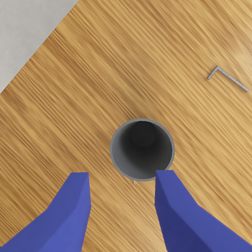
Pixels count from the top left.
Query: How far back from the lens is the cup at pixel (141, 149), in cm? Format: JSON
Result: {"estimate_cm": 29.6}
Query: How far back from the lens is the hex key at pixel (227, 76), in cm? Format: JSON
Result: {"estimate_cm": 27.8}
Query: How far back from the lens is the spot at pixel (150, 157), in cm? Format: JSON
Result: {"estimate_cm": 25.8}
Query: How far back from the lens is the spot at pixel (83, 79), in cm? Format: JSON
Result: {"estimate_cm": 31.1}
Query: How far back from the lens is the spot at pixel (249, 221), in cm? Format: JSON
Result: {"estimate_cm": 31.1}
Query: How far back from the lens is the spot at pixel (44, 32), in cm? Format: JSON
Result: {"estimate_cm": 101.3}
